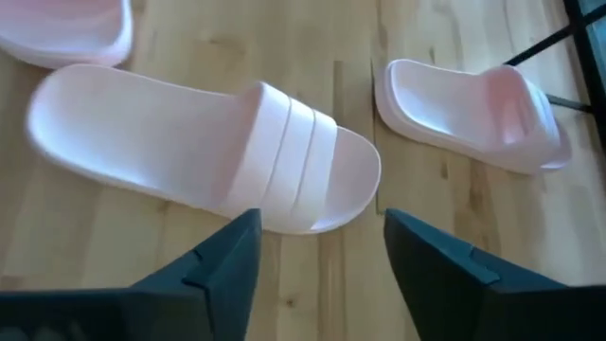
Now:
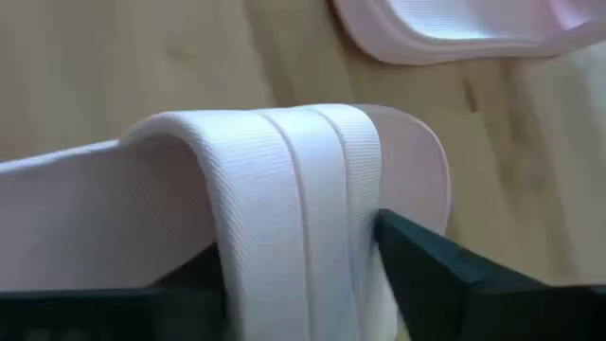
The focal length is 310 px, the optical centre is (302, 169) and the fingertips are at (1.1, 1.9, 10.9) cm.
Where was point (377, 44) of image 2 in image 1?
[388, 117]
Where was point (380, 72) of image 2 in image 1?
[389, 133]
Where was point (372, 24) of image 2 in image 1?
[388, 106]
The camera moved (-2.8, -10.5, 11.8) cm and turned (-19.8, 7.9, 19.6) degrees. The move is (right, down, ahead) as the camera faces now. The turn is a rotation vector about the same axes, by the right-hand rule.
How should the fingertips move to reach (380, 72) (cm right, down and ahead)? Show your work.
Match in image 1: (389, 133)
Lens distortion: small
Without the rotation = (389, 133) rotated by (19.8, -7.9, -19.6) degrees = (314, -4)
Disparity in y = -4 - 72 = -76 px
Pixels from centre = -4 - 169 = -173 px
Depth = (focal length * move down - pixels from centre * move ahead) / disparity = (310 * (-10.5) - (-173) * 11.8) / (-76) = (-3255 - (-2041.4)) / (-76) = -1213.6 / (-76) = 16.0 cm
Right of the camera = (x - centre x) * depth / focal length = (380 - 302) * 16.0 / 310 = 4.0 cm
Down from the camera = (y - centre y) * depth / focal length = (72 - 169) * 16.0 / 310 = -5.0 cm
From the fingertips = (right, down, depth) - fingertips = (4.0, -5.0, 16.0) - (1.1, 1.9, 10.9) = (2.9, -6.9, 5.1) cm
If I closed now, would that point be between the fingertips? no
